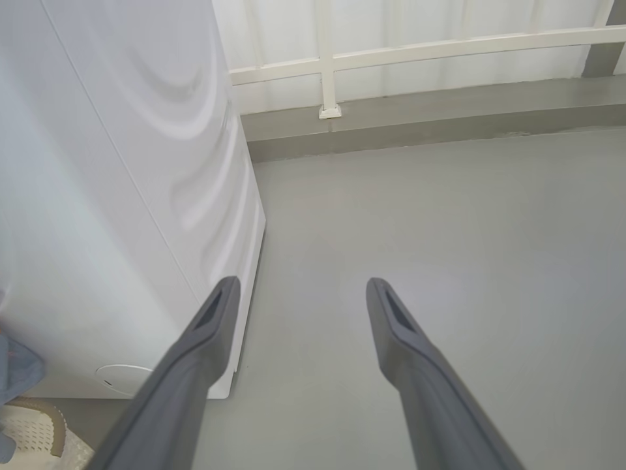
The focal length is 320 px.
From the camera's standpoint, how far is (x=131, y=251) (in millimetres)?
262

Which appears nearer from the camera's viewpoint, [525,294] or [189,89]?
[189,89]

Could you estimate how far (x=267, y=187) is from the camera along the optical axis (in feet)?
3.166

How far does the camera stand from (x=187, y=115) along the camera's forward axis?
0.398 meters

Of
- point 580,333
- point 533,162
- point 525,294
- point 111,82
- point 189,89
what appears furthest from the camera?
point 533,162

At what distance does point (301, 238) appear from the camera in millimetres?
747

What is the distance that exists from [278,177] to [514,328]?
0.735 m

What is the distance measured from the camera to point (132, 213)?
0.879 feet

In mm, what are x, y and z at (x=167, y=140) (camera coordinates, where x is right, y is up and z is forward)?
(-155, 101, 340)

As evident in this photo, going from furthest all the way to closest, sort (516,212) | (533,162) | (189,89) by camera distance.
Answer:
(533,162) → (516,212) → (189,89)

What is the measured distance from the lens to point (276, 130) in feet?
3.625

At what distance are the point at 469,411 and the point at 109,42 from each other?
1.105ft

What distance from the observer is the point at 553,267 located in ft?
1.919

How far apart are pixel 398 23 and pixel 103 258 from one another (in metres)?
1.086

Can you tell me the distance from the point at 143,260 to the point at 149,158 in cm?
9.8

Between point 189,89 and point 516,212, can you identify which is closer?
point 189,89

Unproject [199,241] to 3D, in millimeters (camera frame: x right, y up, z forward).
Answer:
(-143, -8, 397)

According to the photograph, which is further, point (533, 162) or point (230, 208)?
point (533, 162)

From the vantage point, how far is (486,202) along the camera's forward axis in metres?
0.764

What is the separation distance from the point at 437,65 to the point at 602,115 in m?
0.504

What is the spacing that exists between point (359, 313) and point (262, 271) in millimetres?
233

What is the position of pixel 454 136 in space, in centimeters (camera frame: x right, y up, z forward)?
(42.4, 29.6, 100.8)

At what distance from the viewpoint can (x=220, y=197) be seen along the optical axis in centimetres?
48.6
